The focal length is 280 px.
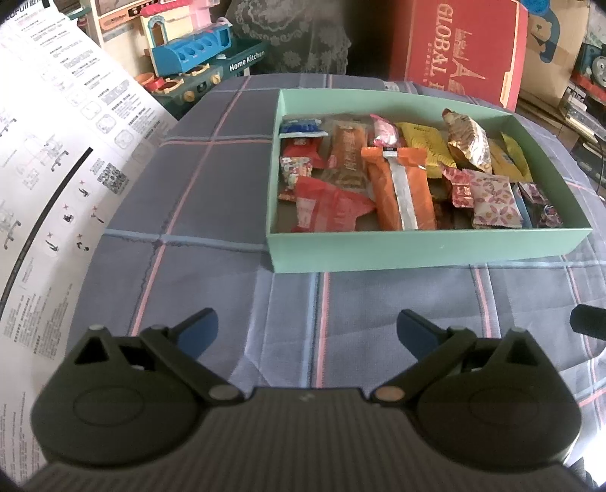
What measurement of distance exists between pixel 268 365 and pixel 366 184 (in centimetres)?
19.4

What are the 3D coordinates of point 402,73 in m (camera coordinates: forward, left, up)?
(0.557, -0.230, 0.403)

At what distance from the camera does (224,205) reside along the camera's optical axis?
293 millimetres

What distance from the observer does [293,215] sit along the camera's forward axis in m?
0.277

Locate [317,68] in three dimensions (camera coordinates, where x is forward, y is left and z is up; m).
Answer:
(0.870, -0.043, 0.623)

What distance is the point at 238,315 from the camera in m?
0.223

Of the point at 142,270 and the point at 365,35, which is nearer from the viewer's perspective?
the point at 142,270

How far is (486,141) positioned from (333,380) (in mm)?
340

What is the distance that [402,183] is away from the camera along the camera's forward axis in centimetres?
25.0

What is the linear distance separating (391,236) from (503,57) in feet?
2.141

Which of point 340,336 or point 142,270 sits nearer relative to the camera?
point 340,336

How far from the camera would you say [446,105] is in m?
0.342

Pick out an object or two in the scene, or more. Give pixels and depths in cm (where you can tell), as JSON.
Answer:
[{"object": "green box", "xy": [428, 250], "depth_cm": 22.2}, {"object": "big red carton", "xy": [458, 45], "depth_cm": 46.7}, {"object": "yellow pack", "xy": [424, 146]}, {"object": "red wrapper", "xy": [326, 206], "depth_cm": 25.2}, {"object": "checked blanket", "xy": [295, 303], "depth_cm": 23.1}, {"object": "toy kitchen", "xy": [189, 49], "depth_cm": 61.4}]

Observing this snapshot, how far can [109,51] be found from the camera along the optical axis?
488mm

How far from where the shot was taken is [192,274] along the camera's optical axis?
9.61 inches

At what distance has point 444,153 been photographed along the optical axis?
30.9 centimetres

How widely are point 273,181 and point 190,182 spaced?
0.129m

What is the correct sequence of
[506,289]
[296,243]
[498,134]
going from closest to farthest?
[296,243] → [506,289] → [498,134]
